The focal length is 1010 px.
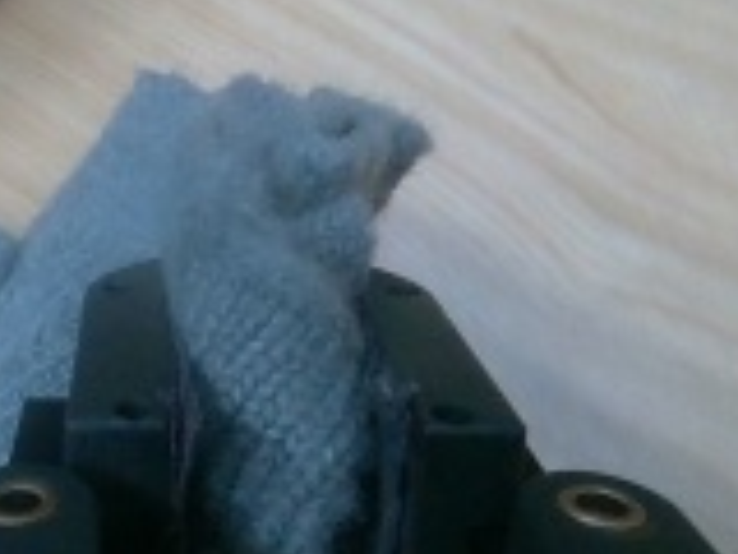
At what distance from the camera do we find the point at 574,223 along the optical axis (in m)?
0.22

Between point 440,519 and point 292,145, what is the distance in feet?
0.15

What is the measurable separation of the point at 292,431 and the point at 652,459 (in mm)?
124

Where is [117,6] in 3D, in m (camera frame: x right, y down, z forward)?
(-0.068, -0.074, 0.268)

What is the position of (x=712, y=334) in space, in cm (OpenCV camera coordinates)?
(6.2, 1.1, 20.5)

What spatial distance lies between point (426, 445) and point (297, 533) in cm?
1.4

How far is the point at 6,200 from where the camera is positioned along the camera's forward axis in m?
0.24

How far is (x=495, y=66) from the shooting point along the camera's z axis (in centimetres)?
24.3

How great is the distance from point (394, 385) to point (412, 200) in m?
0.14

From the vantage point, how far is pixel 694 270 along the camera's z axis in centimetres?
21.2

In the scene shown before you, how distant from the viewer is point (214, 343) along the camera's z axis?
0.09 m

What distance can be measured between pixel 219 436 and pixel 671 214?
15.4 centimetres

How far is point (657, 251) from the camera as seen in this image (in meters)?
0.21

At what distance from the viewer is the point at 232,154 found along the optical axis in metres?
0.11

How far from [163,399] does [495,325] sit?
0.14 metres

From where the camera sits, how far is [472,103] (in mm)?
238

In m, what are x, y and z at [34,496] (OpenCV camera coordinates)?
(-0.024, 0.016, 0.069)

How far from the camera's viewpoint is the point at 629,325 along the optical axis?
20.7cm
